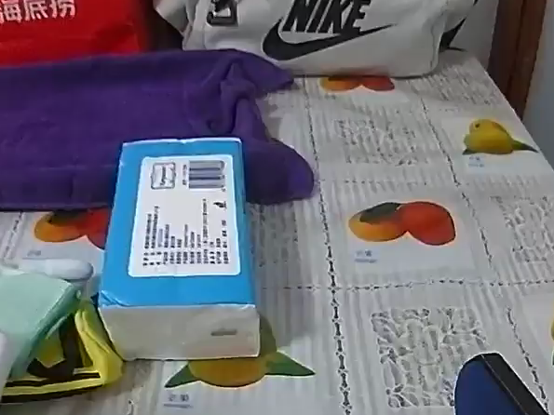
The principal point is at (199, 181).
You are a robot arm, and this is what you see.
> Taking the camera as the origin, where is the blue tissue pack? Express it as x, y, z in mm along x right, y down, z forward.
[-19, 57, 312]
